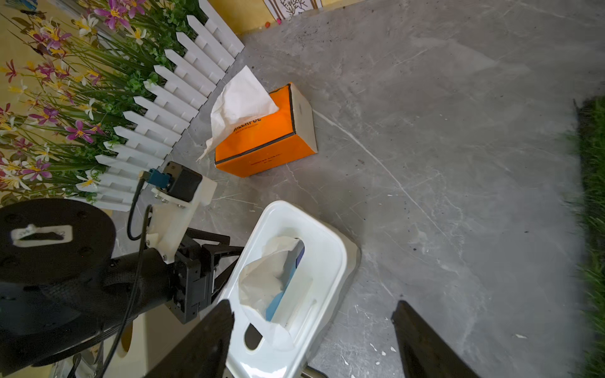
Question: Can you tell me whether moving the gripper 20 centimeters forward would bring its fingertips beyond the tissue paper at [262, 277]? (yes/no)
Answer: yes

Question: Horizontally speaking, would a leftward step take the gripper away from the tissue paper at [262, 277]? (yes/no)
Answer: no

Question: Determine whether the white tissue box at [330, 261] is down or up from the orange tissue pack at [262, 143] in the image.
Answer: down

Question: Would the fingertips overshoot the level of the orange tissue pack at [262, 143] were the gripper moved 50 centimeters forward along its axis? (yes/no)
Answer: yes

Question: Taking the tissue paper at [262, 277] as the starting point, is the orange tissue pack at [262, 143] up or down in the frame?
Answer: up

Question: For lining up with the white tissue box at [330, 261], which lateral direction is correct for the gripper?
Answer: right

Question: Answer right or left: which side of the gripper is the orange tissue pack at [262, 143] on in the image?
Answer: left

